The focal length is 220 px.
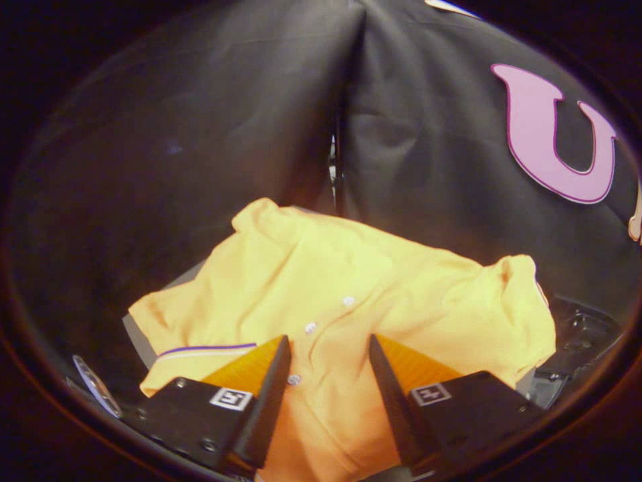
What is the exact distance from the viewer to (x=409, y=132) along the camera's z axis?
0.368 m

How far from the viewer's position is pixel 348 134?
41.8 cm

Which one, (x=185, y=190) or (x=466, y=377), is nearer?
(x=466, y=377)

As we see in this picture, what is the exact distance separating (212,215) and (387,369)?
13.28 inches

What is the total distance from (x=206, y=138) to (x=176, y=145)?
0.152 ft

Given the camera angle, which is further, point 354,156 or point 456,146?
point 354,156

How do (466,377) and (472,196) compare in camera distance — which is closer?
(466,377)

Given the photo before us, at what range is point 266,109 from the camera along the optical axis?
27.7cm

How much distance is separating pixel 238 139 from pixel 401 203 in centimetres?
37.2

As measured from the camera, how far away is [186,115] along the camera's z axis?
206 millimetres

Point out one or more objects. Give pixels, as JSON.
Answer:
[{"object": "yellow polo shirt", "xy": [361, 281]}]

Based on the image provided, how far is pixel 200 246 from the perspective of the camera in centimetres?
33.0

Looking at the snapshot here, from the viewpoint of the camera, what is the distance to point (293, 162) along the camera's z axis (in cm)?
37.1

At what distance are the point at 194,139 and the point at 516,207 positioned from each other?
578mm

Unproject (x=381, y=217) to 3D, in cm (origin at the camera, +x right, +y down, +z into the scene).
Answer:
(14.5, -6.5, 51.2)

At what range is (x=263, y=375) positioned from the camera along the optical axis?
3.47 inches

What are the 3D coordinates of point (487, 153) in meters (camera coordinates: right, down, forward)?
(0.316, -0.200, 0.298)

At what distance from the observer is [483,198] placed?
355 mm
